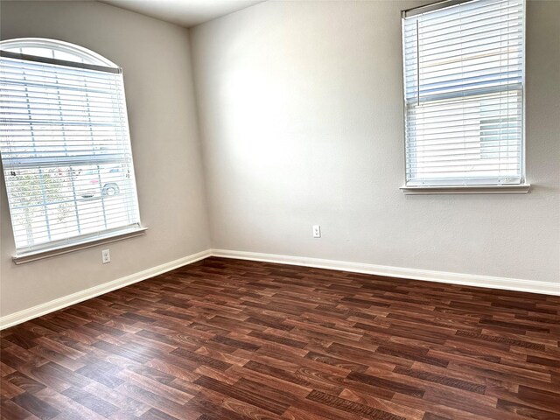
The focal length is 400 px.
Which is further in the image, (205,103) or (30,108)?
(205,103)

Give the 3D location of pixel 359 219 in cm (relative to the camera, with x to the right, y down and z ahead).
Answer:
(72, 8, 362)

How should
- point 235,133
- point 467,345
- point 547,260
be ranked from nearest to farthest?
1. point 467,345
2. point 547,260
3. point 235,133

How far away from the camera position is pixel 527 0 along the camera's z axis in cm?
268

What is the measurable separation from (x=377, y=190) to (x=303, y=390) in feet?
6.59

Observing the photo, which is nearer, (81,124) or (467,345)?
(467,345)

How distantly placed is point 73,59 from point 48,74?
0.29 meters

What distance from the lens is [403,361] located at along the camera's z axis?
2.11 metres

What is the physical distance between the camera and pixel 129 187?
12.6ft

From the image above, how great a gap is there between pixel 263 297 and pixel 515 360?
1.77 metres

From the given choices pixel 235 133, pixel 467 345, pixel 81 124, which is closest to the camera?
pixel 467 345

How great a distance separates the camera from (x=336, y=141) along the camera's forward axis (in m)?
3.61

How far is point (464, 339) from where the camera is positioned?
232 cm

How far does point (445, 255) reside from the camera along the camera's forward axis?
326cm

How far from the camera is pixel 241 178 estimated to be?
4.31 m

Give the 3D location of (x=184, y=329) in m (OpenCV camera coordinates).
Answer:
(-0.65, 0.81, 2.71)

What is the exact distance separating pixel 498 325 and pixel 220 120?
320 cm

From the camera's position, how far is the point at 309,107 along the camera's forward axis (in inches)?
146

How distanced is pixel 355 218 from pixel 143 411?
238 cm

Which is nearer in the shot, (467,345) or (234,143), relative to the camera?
(467,345)

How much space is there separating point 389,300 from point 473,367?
3.17 feet

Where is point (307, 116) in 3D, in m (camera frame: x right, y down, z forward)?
(0.26, -0.87, 3.73)

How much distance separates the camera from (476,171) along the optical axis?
10.0 feet
